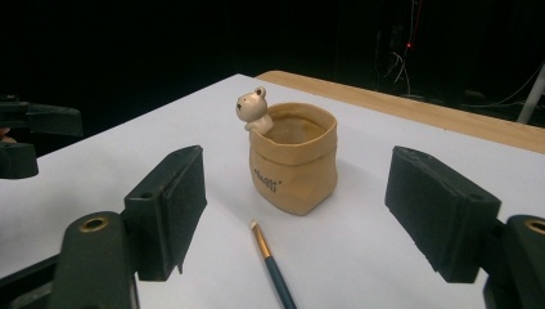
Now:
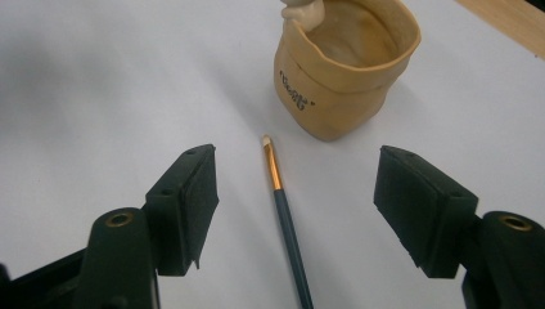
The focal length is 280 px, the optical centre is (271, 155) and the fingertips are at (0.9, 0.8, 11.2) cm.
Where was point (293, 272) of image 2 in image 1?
out of view
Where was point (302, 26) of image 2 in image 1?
[259, 131]
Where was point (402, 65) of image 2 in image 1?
[332, 137]
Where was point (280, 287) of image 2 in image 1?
out of view
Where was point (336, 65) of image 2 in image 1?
[284, 146]
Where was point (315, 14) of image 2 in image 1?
[266, 123]
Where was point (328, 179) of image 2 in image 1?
[310, 242]
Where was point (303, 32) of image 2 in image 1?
[260, 134]
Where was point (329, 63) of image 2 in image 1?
[280, 146]
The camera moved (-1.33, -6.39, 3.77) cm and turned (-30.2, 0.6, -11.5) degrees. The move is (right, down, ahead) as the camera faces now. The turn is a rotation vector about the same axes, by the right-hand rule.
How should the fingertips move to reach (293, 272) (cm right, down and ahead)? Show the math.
Same point in image 1: out of view, so can't triangulate
Depth by eye ≈ 16.8 cm
Right of the camera = (x - centre x) · depth / focal length = (293 - 271) · 16.8 / 280 = 1.3 cm
Down from the camera = (y - centre y) · depth / focal length = (272 - 155) · 16.8 / 280 = 7.0 cm
Offset = (right, down, depth) - fingertips = (1.3, 7.0, 16.8) - (0.9, 0.8, 11.2) = (0.4, 6.2, 5.6) cm
Would closing now pinch that exact spot? no
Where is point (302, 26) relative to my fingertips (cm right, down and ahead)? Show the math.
Same point in image 1: (259, 131)
Lens distortion: small
Without the rotation = (259, 131) rotated by (30.2, -0.6, 11.5) degrees = (277, -44)
Parallax in y = -44 - 26 = -70 px
Pixels from centre = -44 - 155 = -199 px
Depth = (focal length · move down - pixels from centre · move ahead) / parallax = (280 · (-6.39) - (-199) · 3.77) / (-70) = (-1789.2 - (-750.23)) / (-70) = -1038.97 / (-70) = 14.8 cm
Right of the camera = (x - centre x) · depth / focal length = (302 - 271) · 14.8 / 280 = 1.6 cm
Down from the camera = (y - centre y) · depth / focal length = (26 - 155) · 14.8 / 280 = -6.8 cm
Offset = (right, down, depth) - fingertips = (1.6, -6.8, 14.8) - (0.9, 0.8, 11.2) = (0.7, -7.6, 3.6) cm
Would closing now pinch that exact spot? no
